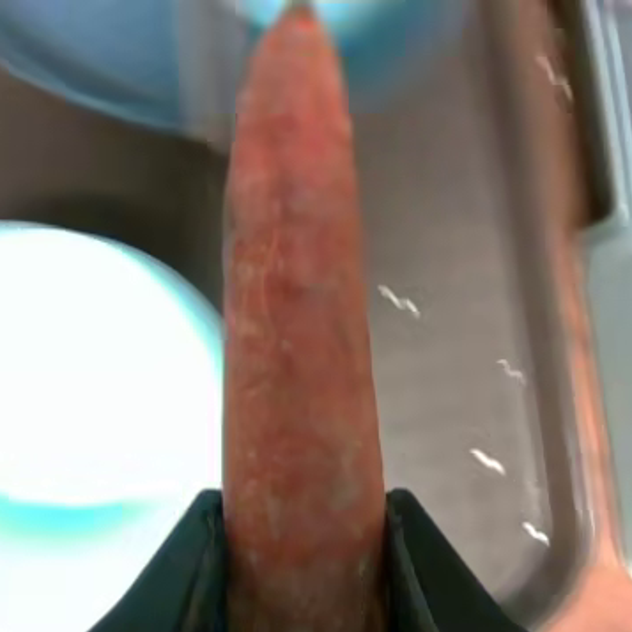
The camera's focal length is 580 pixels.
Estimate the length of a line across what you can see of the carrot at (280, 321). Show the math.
Actual span ≈ 2.2 cm
Edges: (227, 321), (365, 321)
Apparent span = 365 − 227 = 138 px
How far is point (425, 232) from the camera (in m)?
0.251
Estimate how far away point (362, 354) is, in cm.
8.8
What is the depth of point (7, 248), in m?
0.183
